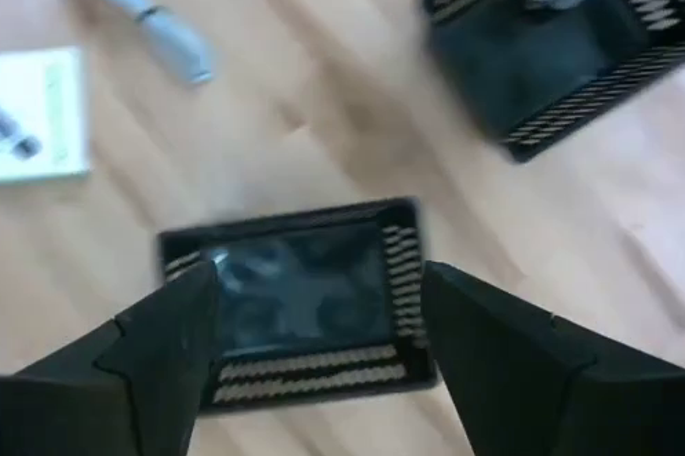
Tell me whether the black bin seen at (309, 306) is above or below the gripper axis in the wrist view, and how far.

11.6 centimetres down

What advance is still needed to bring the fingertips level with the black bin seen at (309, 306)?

17.0 centimetres

